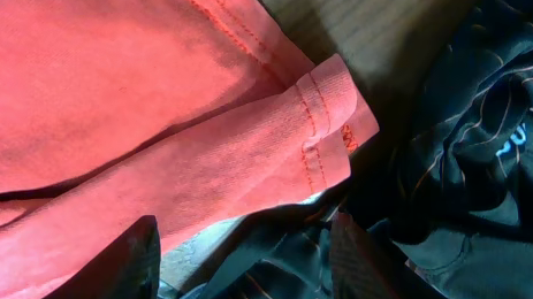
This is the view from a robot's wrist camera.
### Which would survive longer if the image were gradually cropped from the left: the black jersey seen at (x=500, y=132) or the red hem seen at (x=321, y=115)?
The black jersey

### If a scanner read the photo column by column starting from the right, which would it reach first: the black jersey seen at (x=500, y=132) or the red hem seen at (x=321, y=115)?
The black jersey

